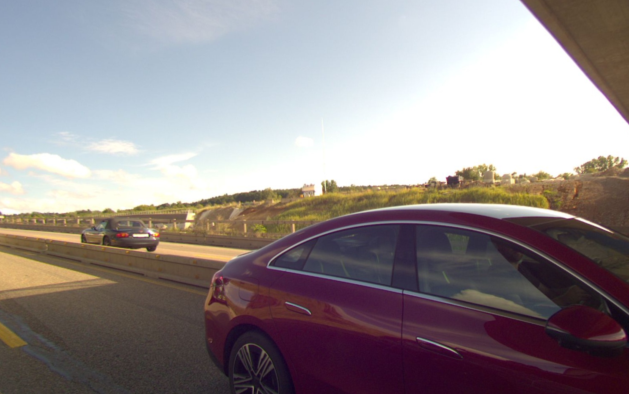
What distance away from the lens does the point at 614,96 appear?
61.5ft

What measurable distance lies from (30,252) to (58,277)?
306 inches

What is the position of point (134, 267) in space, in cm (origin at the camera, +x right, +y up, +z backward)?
(-411, -157, -999)

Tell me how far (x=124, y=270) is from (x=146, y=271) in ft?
4.37

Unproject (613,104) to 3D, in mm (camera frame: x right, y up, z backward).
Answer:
(14768, 4411, -19951)

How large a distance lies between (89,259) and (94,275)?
271cm

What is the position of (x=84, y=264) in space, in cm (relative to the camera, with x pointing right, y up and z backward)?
(-624, -181, -1195)

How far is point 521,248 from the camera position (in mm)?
2998

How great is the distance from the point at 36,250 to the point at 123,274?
7611 millimetres

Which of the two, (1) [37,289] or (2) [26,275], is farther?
(2) [26,275]

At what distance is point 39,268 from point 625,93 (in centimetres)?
2344

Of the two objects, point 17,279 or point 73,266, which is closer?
point 17,279

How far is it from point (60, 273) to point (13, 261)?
163 inches

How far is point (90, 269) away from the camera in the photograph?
35.7 feet

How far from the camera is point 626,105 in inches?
806

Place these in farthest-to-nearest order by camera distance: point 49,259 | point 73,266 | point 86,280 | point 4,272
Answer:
1. point 49,259
2. point 73,266
3. point 4,272
4. point 86,280

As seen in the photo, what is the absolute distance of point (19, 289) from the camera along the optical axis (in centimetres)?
832

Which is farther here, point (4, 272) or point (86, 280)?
point (4, 272)

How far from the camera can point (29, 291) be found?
7.96m

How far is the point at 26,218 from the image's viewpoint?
1998 inches

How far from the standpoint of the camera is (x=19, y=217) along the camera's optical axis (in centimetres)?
5531

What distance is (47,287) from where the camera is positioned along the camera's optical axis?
8456mm

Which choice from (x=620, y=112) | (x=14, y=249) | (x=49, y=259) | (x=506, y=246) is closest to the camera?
(x=506, y=246)
